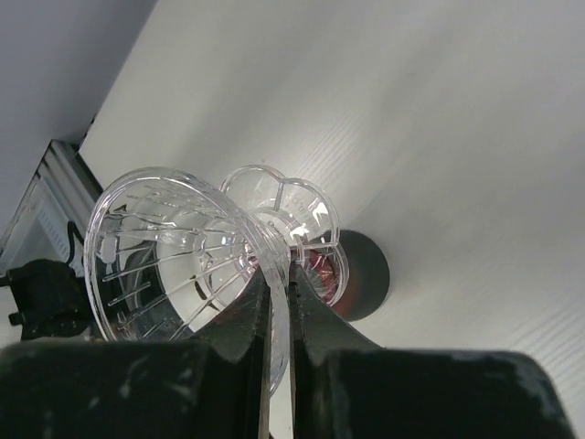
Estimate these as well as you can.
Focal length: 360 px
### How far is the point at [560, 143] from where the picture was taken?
276 millimetres

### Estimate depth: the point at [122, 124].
530 millimetres

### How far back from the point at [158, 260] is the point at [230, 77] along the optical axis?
232 millimetres

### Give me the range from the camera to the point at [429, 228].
324 millimetres

